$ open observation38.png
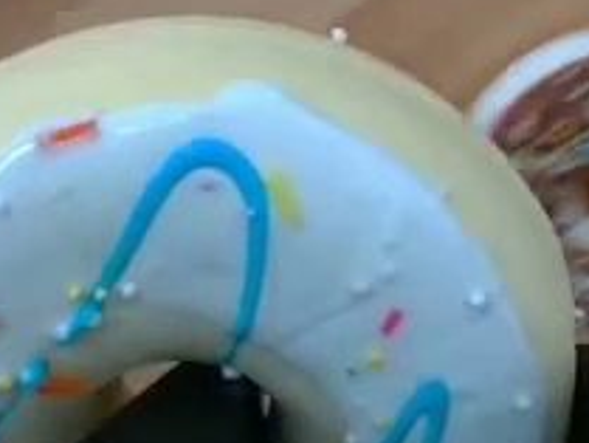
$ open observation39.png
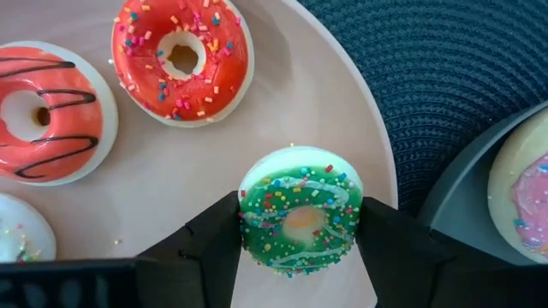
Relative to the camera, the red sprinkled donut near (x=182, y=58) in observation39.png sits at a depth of 0.096 meters.
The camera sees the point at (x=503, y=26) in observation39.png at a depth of 0.134 meters.
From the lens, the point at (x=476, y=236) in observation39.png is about 0.141 meters away.
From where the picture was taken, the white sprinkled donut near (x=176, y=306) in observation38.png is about 0.078 meters away.
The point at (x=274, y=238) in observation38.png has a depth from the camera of 0.075 meters.
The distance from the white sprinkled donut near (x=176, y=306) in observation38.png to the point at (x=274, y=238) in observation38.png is 0.011 meters.
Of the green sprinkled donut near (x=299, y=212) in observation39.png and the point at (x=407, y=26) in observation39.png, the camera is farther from the point at (x=407, y=26) in observation39.png.
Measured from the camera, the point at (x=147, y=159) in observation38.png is 0.073 meters away.
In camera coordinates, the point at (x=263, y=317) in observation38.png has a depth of 0.078 meters.
